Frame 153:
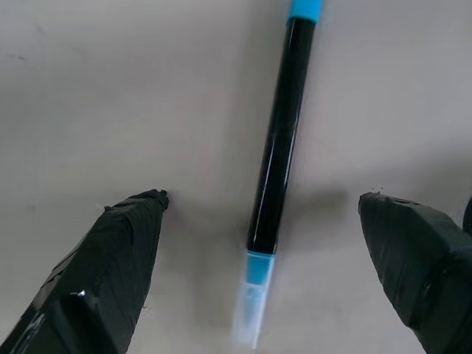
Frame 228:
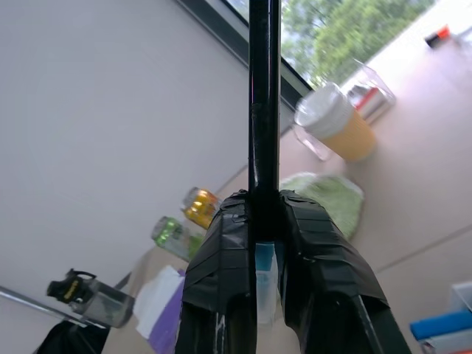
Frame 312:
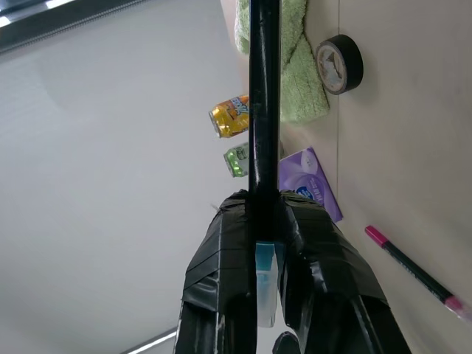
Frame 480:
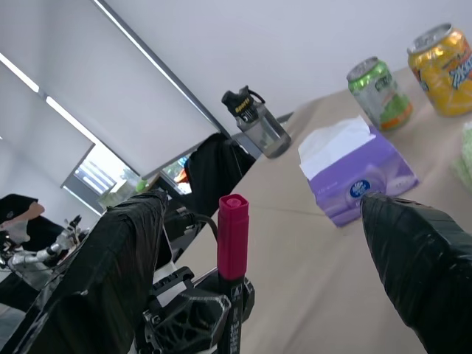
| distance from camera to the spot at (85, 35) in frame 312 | 0.63 metres |
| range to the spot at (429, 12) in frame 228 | 0.46 metres |
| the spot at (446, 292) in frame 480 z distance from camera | 0.06 metres |
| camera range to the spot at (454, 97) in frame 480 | 0.34 metres |
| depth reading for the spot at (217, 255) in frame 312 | 0.06 metres |
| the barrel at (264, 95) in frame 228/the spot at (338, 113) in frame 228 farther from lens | The spot at (338, 113) in frame 228 |
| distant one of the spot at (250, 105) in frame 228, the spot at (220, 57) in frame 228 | The spot at (220, 57) in frame 228 |
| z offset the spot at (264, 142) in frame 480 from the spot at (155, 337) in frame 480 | 0.51 metres |
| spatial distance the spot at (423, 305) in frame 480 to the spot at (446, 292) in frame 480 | 0.01 metres |
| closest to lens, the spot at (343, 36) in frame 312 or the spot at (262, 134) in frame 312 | The spot at (262, 134) in frame 312 |
